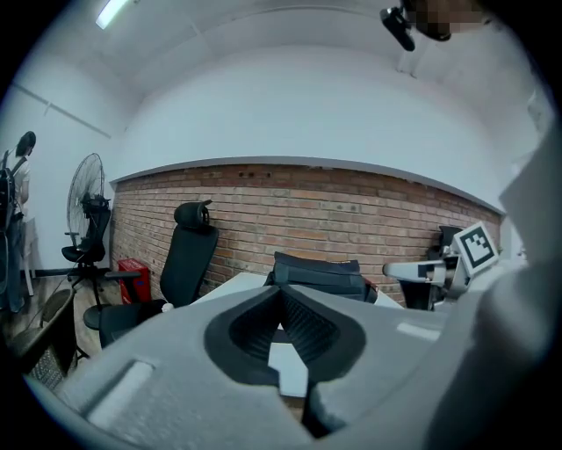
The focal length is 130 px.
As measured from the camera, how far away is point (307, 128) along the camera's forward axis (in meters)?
0.635

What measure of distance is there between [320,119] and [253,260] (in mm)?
916

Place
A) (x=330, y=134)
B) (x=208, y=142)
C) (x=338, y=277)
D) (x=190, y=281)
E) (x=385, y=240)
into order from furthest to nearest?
(x=208, y=142) > (x=385, y=240) > (x=330, y=134) > (x=190, y=281) > (x=338, y=277)

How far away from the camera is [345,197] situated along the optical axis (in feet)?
2.409

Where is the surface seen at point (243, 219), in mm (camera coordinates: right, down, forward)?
(-234, -25, 808)

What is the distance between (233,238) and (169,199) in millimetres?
713

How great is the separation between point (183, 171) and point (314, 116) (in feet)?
3.484

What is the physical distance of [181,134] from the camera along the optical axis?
0.785 meters

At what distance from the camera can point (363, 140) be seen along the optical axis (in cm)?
58.6

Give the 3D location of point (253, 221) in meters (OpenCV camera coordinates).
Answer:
(-0.170, -0.008, 0.797)

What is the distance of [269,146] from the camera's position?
0.667m

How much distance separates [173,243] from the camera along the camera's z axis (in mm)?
721

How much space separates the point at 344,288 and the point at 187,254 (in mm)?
749

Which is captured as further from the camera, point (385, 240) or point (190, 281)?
point (385, 240)

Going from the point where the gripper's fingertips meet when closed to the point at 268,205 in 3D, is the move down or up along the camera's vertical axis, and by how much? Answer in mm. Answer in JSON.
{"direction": "up", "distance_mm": 163}

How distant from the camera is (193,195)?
883 mm

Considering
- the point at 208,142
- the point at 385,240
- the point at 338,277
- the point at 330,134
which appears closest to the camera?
the point at 338,277

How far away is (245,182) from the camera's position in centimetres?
82.9

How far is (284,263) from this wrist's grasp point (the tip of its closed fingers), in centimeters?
32.8

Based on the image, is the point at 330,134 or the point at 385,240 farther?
the point at 385,240

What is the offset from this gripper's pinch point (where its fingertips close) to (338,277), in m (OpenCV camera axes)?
(0.173, 0.117, 0.272)

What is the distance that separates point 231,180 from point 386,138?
1.003 meters

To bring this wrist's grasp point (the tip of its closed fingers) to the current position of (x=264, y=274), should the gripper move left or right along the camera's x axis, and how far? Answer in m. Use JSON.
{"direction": "left", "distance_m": 0.106}

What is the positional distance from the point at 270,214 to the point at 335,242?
0.411 meters

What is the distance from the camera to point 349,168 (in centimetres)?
68.6

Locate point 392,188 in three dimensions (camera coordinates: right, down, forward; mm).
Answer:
(721, -225, 693)
